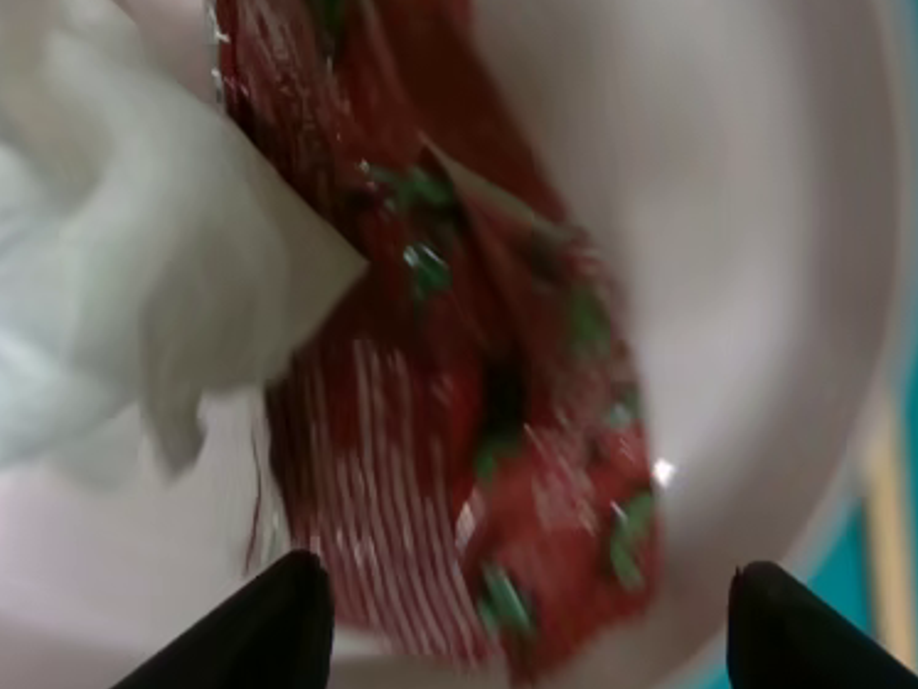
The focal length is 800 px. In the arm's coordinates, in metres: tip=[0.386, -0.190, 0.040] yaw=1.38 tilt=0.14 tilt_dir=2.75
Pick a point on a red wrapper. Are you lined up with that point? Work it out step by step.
Red wrapper: at (463, 473)
Going straight down, the gripper lands at: (525, 478)
Offset right in the image ≈ -0.009 m
Offset up in the image ≈ 0.001 m
Image right, in the arm's axes = (cos(yaw), sin(yaw)) = (cos(1.38), sin(1.38)) = (0.190, 0.982)
Image up, in the arm's axes = (-sin(yaw), cos(yaw)) = (-0.982, 0.190)
Move = offset right · image right + offset up · image up = -0.009 · (0.190, 0.982) + 0.001 · (-0.982, 0.190) = (-0.003, -0.009) m
Goal = tip + move = (0.386, -0.190) + (-0.003, -0.009) = (0.383, -0.199) m
Length of the move = √((-0.003)² + (-0.009)²) = 0.009 m
Lined up (within 0.02 m)? 0.009 < 0.02, so yes
